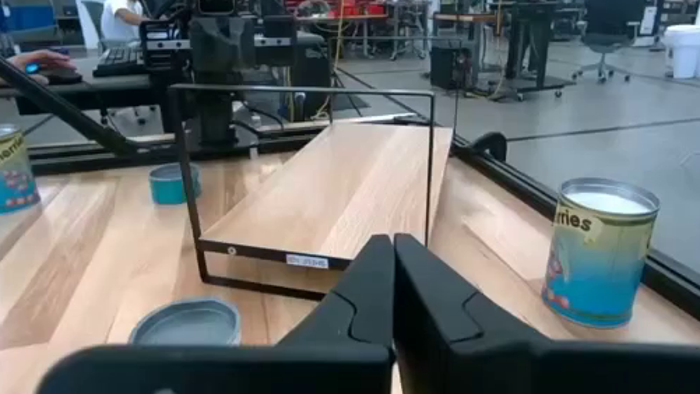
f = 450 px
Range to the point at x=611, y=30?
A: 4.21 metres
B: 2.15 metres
A

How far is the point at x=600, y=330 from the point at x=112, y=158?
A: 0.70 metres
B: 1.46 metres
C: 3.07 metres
A

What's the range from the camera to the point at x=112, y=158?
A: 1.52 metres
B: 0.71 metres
B

